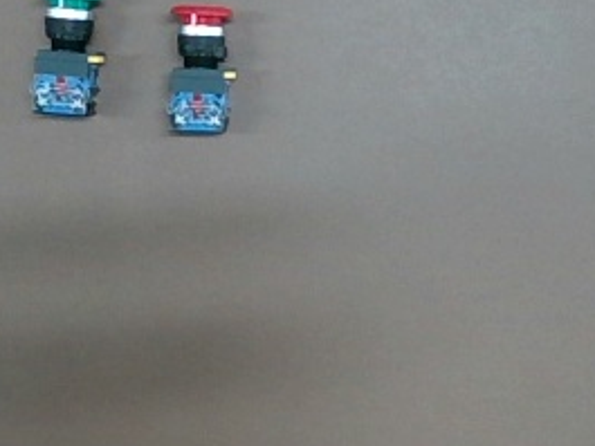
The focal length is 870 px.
### From the camera, how far is the spot at (326, 384)? Roughly is fine.
Depth: 58 centimetres.

### What's the z-distance of the spot at (562, 99) from the camera? Roughly is fine.
Estimated at 55 centimetres.

### Say whether the spot at (389, 341) is located less than 80 centimetres from the camera that shot this. Answer yes or no.
Yes

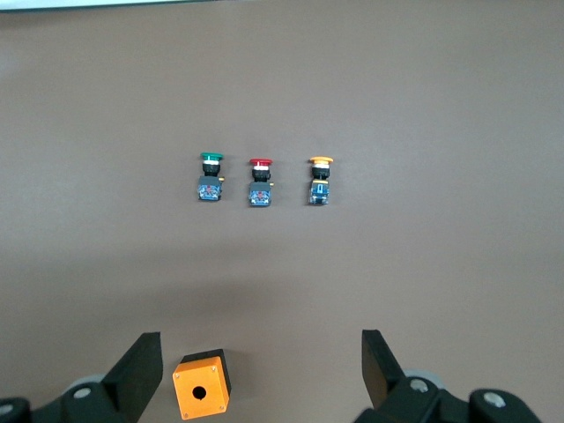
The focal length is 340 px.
### From the camera, how far is the spot at (334, 137)? Roughly is fine.
Depth: 59 centimetres.

### What's the z-distance of the spot at (121, 40) from the camera? Roughly is fine.
Estimated at 58 centimetres.

### Say whether the spot at (271, 137) is located less than 100 centimetres from the camera that shot this. Answer yes or no.
Yes

